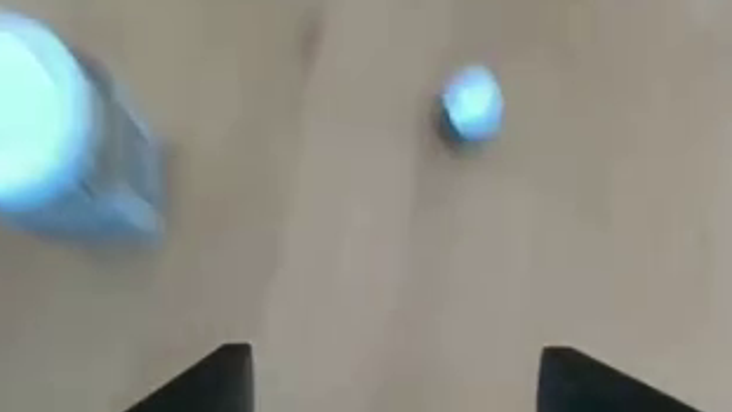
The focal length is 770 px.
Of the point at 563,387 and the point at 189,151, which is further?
the point at 189,151

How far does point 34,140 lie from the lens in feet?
0.601

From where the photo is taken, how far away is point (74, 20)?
0.302 meters

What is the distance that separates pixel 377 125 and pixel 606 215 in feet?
0.309

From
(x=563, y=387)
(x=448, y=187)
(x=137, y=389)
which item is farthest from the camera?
(x=448, y=187)

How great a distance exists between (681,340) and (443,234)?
98mm

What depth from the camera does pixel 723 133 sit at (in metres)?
0.307

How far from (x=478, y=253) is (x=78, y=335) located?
154 millimetres

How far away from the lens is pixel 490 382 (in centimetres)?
28.3

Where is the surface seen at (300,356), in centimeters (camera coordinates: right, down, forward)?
(-2.5, 5.6, 28.1)

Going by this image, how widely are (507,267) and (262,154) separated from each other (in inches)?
4.05

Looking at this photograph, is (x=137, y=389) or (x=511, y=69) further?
(x=511, y=69)

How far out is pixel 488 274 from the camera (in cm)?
29.1

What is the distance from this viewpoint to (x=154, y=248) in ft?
0.939

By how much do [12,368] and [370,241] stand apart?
142 millimetres

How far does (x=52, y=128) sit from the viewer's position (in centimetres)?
18.4

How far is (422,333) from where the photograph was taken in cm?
28.5

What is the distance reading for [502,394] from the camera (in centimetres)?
28.3

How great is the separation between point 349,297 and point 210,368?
194 mm

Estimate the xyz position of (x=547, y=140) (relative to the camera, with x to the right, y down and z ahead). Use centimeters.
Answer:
(7.0, -2.5, 30.2)

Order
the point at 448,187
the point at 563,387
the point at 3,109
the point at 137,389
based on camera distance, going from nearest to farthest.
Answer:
1. the point at 563,387
2. the point at 3,109
3. the point at 137,389
4. the point at 448,187

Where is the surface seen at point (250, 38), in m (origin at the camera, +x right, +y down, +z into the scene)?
(-0.046, -0.066, 0.304)

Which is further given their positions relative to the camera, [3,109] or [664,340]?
[664,340]
